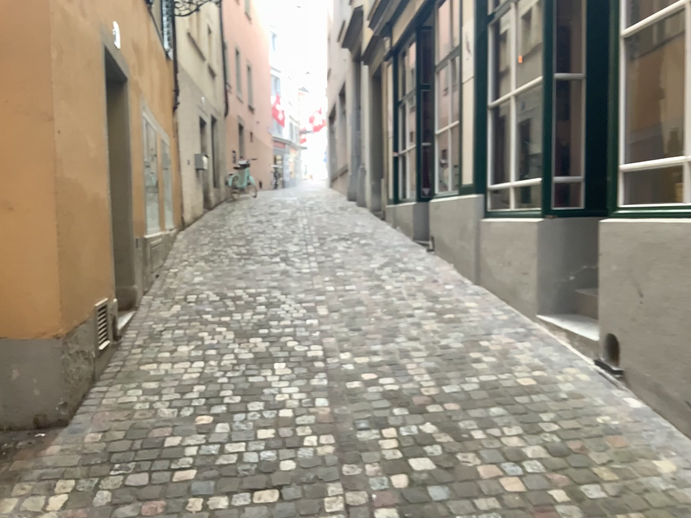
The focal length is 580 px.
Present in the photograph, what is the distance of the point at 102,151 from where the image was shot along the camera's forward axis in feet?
12.0

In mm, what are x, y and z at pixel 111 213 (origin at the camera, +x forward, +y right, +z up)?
(3879, -1528, 308)

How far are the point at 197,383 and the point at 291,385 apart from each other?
559 mm

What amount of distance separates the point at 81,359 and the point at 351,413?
1440mm

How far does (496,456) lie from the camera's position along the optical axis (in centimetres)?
255

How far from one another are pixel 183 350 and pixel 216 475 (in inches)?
62.8

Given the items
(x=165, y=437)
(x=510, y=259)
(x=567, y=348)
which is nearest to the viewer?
(x=165, y=437)

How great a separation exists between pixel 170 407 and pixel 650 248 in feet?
8.56

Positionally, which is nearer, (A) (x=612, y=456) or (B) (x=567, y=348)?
(A) (x=612, y=456)

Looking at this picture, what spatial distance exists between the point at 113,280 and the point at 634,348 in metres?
3.21

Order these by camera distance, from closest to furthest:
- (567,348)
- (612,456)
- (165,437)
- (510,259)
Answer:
(612,456) < (165,437) < (567,348) < (510,259)

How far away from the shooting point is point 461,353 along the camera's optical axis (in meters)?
3.74

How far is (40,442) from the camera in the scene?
276 cm

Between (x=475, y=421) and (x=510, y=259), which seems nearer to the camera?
(x=475, y=421)

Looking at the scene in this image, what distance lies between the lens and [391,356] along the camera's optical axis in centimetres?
375

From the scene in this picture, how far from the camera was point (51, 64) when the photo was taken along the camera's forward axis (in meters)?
2.86

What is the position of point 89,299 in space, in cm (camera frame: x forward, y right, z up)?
(321, -139, -22)

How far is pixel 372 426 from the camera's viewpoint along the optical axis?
9.34 ft

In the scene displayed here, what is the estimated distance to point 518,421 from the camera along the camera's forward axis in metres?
2.84

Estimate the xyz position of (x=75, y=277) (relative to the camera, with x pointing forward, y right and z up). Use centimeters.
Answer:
(306, -139, -10)

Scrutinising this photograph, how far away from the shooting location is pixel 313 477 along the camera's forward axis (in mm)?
2432

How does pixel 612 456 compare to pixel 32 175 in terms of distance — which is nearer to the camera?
pixel 612 456

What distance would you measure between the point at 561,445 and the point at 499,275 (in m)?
2.49
